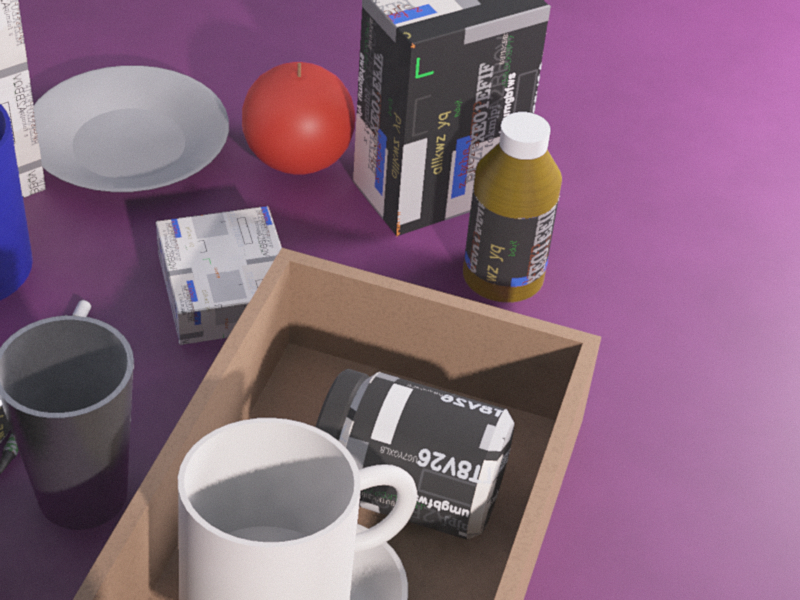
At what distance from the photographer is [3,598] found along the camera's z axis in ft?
2.604

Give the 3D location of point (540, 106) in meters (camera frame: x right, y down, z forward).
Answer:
(0.108, -0.149, 1.132)

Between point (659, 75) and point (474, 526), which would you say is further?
point (659, 75)

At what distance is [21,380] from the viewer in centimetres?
79.6

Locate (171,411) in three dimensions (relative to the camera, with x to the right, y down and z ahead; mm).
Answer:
(-139, 68, 894)

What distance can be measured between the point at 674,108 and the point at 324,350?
1.250 ft

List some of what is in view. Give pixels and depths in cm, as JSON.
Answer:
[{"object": "plate", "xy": [129, 128], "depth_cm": 107.7}, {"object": "box", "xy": [439, 98], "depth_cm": 94.7}]

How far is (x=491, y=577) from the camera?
819mm

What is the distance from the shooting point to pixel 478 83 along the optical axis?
37.64 inches

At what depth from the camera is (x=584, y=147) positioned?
3.607 ft

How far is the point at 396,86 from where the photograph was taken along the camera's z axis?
3.088 ft

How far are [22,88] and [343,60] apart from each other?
28.6 cm

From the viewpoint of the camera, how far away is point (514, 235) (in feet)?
3.067

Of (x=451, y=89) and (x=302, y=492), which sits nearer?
(x=302, y=492)

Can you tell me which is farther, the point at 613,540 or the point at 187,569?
the point at 613,540

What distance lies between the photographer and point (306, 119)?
3.297ft

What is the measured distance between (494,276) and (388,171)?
4.11 inches

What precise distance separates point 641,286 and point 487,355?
16.4 cm
